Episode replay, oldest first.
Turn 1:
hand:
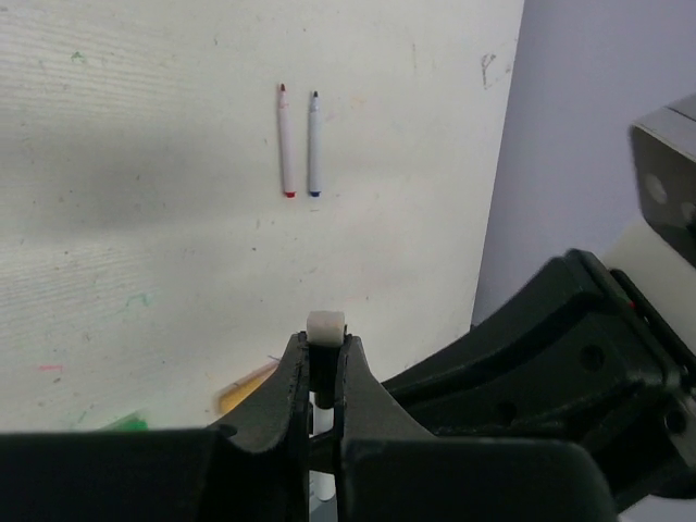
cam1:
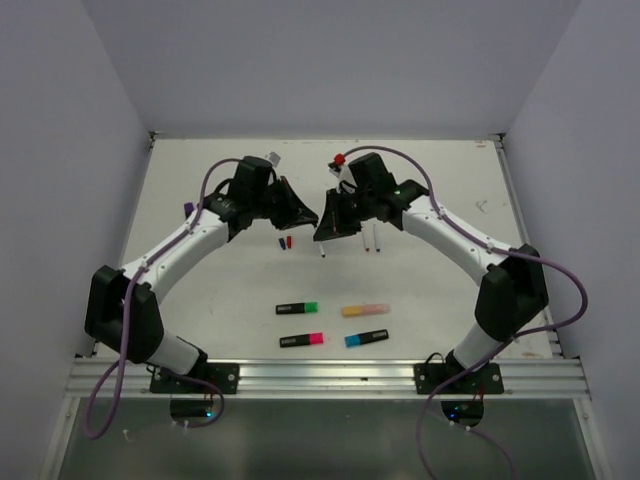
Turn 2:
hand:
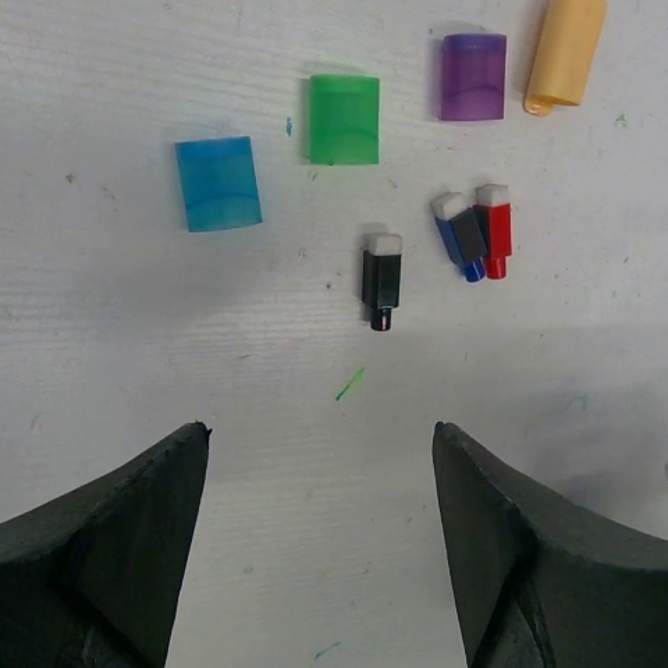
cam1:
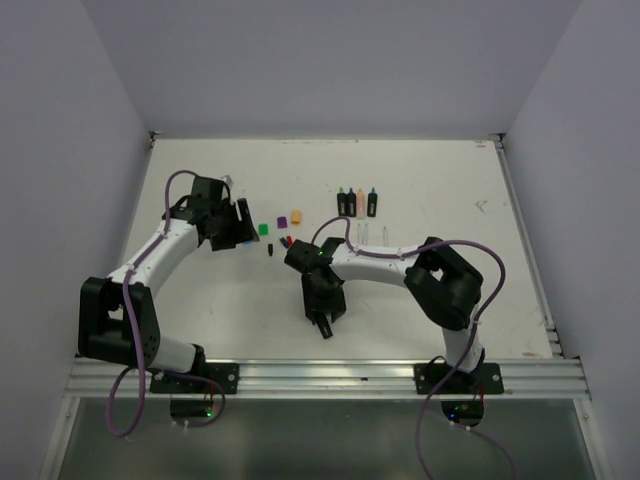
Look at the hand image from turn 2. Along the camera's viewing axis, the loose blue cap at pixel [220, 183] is 7.3 inches out.
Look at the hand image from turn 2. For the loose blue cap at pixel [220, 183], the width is 1.0 inches.
